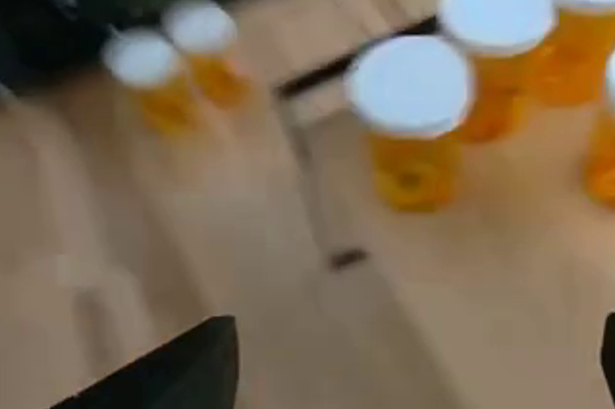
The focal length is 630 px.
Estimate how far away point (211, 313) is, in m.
0.422
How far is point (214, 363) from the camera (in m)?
0.089
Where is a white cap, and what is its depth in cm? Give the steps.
Location: (407, 78)
Edges: (346, 87), (471, 87)
Span in pixels = 471 - 346 = 125 px
Real span: about 4.6 cm
Depth = focal length * real span / span in pixels = 630 * 4.6 / 125 = 23.2 cm
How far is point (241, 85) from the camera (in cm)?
51.0
